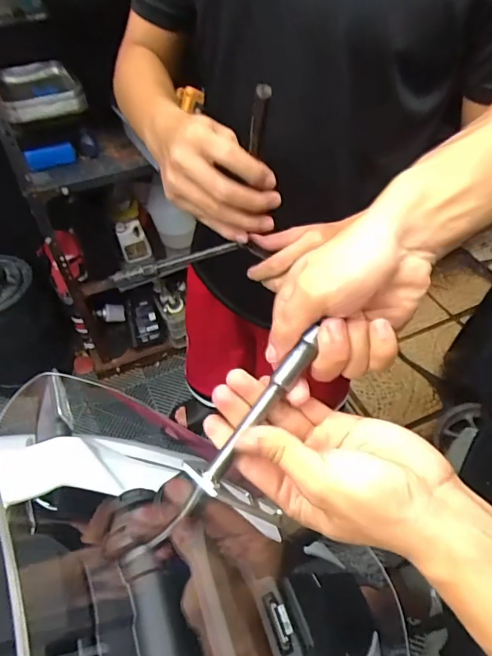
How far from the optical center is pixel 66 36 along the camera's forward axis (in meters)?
1.265

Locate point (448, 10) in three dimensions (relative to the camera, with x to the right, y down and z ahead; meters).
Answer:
(0.190, -0.299, 0.419)

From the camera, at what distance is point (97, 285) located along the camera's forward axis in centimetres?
139.3

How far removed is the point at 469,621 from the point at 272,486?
0.416 feet

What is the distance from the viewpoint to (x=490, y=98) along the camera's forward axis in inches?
19.61

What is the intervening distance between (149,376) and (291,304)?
1.461 m

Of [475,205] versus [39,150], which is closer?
[475,205]

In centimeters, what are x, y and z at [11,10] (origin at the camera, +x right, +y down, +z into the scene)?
(-60.8, -82.6, 115.6)

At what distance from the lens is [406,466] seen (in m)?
0.260

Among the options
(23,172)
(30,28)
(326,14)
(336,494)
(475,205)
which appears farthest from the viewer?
(30,28)

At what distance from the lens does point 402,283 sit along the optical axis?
0.286 metres

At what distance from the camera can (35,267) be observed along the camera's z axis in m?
1.502

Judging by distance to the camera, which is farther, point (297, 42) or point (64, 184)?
point (64, 184)

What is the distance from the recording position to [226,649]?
242mm

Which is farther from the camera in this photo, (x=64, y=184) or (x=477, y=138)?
(x=64, y=184)

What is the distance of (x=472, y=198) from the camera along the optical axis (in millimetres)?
282

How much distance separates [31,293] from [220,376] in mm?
814

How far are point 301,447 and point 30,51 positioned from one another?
1.479 m

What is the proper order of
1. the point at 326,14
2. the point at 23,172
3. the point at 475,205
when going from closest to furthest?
the point at 475,205
the point at 326,14
the point at 23,172

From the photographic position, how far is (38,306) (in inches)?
58.36

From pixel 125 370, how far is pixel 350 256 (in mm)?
1492

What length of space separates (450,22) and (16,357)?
1.448 meters

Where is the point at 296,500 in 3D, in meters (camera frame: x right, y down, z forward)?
(0.032, 0.110, 0.283)
